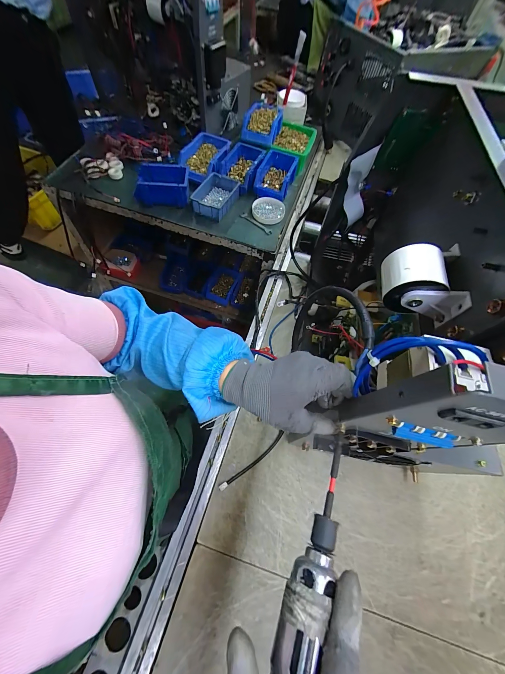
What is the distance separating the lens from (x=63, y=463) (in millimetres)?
183

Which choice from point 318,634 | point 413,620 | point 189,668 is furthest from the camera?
point 413,620

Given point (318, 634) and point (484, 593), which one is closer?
point (318, 634)

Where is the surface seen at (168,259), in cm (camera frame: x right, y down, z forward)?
(-39.4, -36.3, 117.2)

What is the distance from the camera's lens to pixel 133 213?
75.5 cm

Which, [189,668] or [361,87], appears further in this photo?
[361,87]

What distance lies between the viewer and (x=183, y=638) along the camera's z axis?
1.262 ft

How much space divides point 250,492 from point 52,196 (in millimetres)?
1027

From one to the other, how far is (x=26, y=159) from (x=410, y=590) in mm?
2391

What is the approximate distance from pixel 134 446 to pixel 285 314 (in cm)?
50.5

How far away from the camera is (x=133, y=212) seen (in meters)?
0.751

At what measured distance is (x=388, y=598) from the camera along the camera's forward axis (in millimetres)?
417

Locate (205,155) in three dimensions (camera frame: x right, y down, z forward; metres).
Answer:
(-0.161, -0.625, 0.856)

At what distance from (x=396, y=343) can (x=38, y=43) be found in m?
1.285

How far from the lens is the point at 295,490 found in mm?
484

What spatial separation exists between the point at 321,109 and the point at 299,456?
4.476 feet

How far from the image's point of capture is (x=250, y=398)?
27.1cm

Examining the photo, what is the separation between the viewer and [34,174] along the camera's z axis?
1.515m

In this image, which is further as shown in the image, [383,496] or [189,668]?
[383,496]

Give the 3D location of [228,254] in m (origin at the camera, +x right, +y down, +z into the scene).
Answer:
(-0.113, -0.386, 1.171)

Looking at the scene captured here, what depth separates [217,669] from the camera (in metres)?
0.369

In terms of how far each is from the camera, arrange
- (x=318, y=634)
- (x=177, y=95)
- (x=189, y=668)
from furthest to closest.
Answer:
(x=177, y=95) → (x=189, y=668) → (x=318, y=634)

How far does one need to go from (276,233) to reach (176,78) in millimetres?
616
